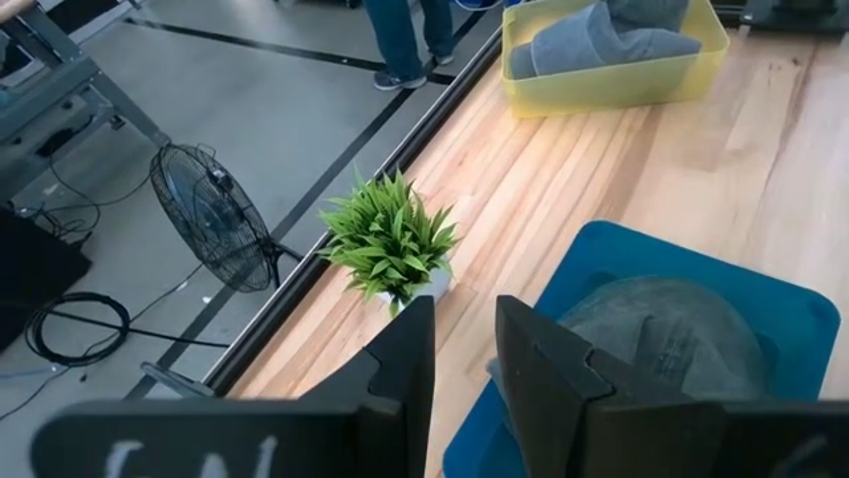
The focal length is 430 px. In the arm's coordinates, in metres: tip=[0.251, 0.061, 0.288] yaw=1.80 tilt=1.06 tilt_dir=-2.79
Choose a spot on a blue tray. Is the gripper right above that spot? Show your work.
Blue tray: pixel (791, 316)
Spot straight below the gripper: below the picture
Offset right in the picture ~ 0.220 m
Offset up in the picture ~ 0.111 m
Picture right, in the arm's axes = (cos(yaw), sin(yaw)) = (cos(1.80), sin(1.80)) = (-0.227, 0.974)
Picture up, in the arm's axes = (-sin(yaw), cos(yaw)) = (-0.974, -0.227)
Move = offset right * picture right + offset up * picture up = 0.220 * (-0.227, 0.974) + 0.111 * (-0.974, -0.227) = (-0.158, 0.189) m
Goal = tip + move = (0.251, 0.061) + (-0.158, 0.189) = (0.093, 0.250) m
Length of the move = sqrt((-0.158)**2 + 0.189**2) = 0.246 m
Lined up (within 0.02 m)? 0.246 >= 0.02, so no
